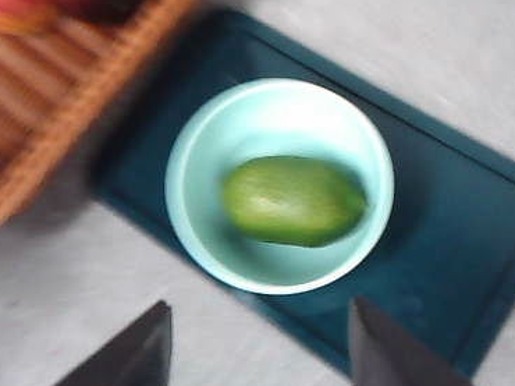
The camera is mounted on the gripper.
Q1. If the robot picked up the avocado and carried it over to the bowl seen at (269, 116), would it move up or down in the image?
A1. Up

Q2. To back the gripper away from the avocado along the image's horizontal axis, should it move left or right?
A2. Left

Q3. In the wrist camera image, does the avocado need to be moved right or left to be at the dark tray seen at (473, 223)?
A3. Right

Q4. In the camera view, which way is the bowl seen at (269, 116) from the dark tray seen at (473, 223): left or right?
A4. Left

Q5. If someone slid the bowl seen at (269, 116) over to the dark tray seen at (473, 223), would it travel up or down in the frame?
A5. Down

